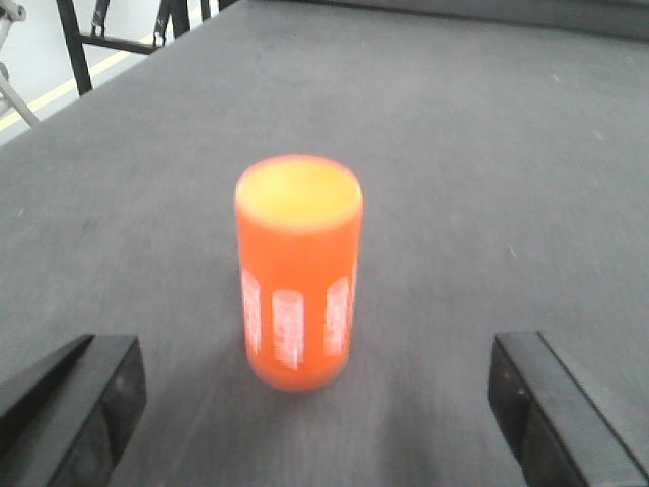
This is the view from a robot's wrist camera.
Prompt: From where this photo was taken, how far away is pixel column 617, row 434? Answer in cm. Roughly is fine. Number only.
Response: 8

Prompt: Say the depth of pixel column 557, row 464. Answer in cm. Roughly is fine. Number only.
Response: 8

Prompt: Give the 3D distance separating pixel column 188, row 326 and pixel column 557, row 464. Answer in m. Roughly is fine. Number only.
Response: 0.16

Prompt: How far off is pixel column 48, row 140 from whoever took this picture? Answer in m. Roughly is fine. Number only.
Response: 0.32

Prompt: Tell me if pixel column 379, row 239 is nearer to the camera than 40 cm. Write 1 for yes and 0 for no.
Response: 1

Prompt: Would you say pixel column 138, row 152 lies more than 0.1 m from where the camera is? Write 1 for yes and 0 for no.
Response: 1

